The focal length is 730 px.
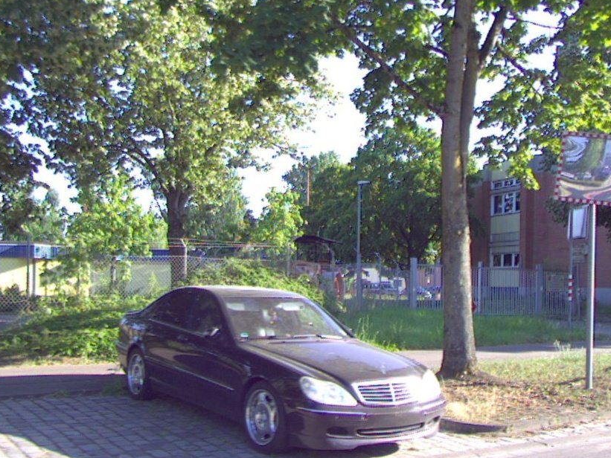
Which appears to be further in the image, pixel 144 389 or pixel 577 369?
pixel 577 369

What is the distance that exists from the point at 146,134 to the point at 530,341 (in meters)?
10.8

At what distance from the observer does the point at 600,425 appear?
835cm

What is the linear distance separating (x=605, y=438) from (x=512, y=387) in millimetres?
2110

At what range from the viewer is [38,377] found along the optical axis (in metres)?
9.71

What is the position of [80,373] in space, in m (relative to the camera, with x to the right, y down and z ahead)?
(-3.22, 1.98, 10.15)

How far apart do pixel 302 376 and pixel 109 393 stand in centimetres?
357

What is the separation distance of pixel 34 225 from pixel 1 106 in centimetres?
393

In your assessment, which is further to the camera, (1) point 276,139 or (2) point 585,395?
(1) point 276,139

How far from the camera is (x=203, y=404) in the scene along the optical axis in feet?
27.9

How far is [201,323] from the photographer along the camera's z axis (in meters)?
7.63

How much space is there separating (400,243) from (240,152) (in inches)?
1750

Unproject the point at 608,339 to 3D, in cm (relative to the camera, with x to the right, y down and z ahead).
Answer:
(725, 258, 1814)

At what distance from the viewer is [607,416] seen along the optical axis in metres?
9.00

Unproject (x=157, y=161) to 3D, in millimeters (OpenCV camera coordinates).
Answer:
(-3483, -1501, 17029)

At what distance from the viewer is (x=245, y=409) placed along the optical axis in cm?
691

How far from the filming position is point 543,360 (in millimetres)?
12927

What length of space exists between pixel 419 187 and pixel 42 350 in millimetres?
39066

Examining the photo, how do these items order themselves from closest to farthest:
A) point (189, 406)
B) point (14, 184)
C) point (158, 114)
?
point (189, 406) → point (14, 184) → point (158, 114)

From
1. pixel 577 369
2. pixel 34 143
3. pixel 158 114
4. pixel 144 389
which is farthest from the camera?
pixel 34 143

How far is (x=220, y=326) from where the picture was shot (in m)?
7.53

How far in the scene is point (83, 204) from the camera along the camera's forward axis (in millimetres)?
41413

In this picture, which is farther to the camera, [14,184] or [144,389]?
[14,184]
